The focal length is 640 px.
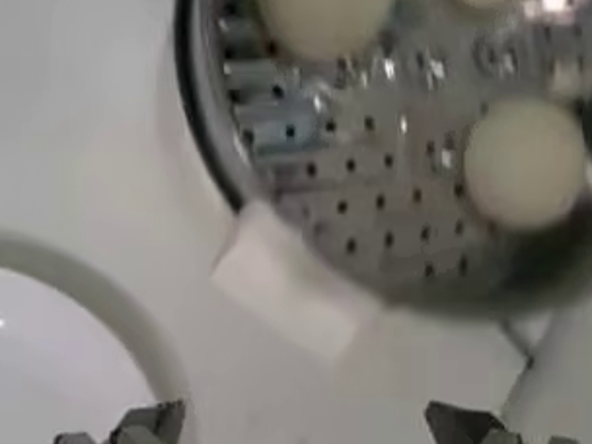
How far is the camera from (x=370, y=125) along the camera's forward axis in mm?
384

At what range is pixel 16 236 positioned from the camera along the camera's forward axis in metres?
0.45

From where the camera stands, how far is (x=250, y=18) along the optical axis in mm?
355

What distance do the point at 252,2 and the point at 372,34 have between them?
0.07 metres

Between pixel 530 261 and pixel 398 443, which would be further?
pixel 398 443

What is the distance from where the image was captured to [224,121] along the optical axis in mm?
342

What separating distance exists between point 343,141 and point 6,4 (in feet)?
0.88

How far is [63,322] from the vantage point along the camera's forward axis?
44.0cm

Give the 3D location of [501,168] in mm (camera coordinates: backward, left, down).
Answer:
(-377, -119, -31)

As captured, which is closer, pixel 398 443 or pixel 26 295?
pixel 26 295

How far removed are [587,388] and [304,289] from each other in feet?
0.86

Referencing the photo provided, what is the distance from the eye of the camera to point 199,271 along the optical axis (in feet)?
1.61

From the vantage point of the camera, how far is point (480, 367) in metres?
0.57

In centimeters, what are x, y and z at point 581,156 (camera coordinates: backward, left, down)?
(-38.4, -16.9, -3.8)

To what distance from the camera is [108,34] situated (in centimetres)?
47.7

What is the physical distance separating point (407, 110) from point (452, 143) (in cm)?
3.6

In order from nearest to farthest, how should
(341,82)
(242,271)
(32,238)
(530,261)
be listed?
(341,82), (530,261), (32,238), (242,271)

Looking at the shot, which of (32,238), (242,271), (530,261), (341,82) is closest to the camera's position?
(341,82)

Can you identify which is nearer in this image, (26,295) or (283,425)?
(26,295)

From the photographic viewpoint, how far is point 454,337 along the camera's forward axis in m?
0.56

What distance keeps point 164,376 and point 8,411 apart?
112mm

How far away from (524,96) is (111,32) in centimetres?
29.5

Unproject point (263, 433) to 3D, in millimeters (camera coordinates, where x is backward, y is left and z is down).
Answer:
(-503, 26, 170)
